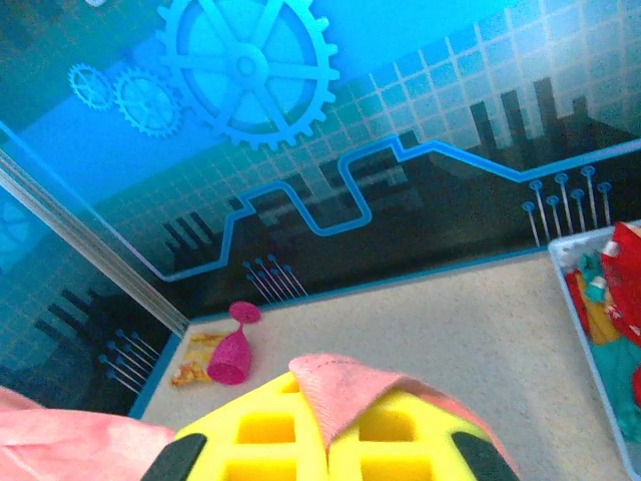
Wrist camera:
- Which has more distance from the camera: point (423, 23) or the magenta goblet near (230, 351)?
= magenta goblet near (230, 351)
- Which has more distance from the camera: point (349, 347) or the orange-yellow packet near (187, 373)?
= orange-yellow packet near (187, 373)
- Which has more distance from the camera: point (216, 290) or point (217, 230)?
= point (216, 290)
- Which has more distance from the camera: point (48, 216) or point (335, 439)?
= point (48, 216)
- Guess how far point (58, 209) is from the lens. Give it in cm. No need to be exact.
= 89
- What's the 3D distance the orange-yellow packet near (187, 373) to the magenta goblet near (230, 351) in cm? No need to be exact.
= 16
